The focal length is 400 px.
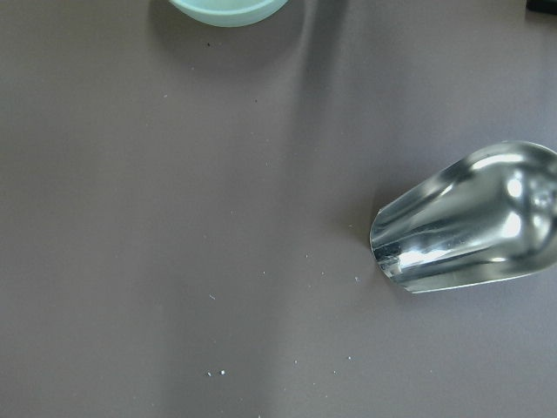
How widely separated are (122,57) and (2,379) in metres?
0.290

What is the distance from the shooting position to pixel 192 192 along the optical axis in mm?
340

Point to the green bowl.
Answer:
[228, 10]

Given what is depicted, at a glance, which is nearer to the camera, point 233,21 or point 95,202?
point 233,21

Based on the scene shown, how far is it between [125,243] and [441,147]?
0.905 feet

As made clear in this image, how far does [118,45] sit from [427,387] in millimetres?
387

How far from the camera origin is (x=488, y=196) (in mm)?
306

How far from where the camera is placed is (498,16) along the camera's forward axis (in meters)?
0.342

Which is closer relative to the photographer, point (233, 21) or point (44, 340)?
point (233, 21)

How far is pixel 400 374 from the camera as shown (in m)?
0.321

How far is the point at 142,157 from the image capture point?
13.54 inches

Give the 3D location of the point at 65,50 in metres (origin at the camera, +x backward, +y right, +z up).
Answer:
(-0.354, -0.189, 0.138)

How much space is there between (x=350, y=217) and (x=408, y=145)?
77 millimetres

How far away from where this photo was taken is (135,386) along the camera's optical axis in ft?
1.077

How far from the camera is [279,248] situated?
0.333m

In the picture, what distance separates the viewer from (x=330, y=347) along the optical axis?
1.066ft

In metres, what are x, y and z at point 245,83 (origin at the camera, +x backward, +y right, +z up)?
(-0.346, -0.029, 0.107)
